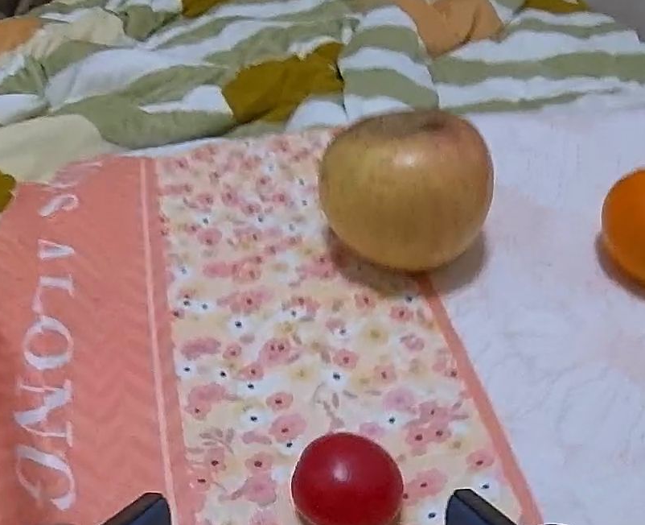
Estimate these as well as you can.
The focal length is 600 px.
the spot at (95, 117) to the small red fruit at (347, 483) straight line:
64.0 cm
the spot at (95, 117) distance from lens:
68.3 cm
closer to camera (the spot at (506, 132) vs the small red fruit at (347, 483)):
the small red fruit at (347, 483)
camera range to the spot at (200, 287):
25.4 cm
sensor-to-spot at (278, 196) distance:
30.0 cm
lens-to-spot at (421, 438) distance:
20.0 cm
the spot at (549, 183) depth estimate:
31.3 cm
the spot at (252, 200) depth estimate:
29.7 cm
